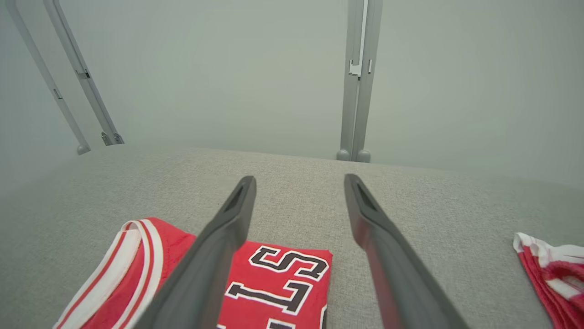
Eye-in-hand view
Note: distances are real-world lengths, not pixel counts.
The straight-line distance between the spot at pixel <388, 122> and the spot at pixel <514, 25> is 33.3 centimeters.
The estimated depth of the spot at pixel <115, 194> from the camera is 35.6 centimeters.
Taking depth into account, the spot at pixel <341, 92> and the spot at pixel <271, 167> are 35.7 centimeters apart.
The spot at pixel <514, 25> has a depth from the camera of 46.6 centimeters.
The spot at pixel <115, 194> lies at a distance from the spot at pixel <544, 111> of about 94.3 centimeters.
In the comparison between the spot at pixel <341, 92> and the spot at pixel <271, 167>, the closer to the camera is the spot at pixel <271, 167>.
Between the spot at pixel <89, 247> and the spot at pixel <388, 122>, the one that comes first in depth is the spot at pixel <89, 247>.
